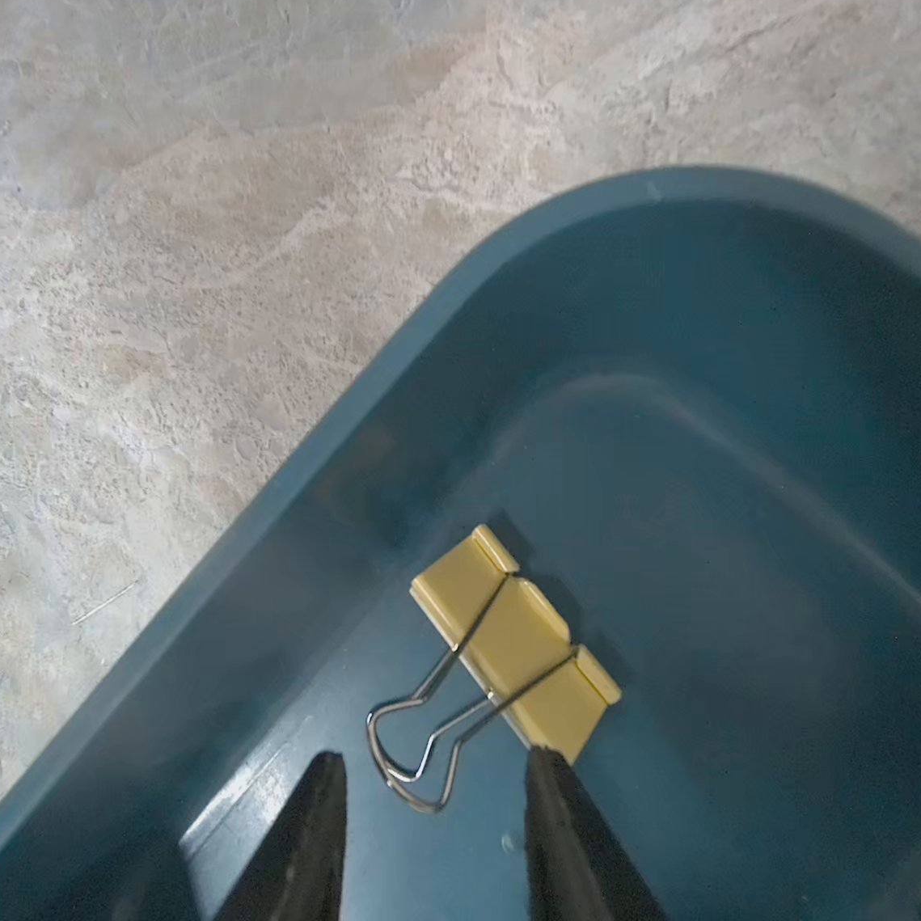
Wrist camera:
Tell me how far into the scene the yellow binder clip sits, measured from the camera. Round it.
Answer:
Approximately 13 cm
need to line the fingers up with the yellow binder clip, which way, left or right?
Answer:
Right
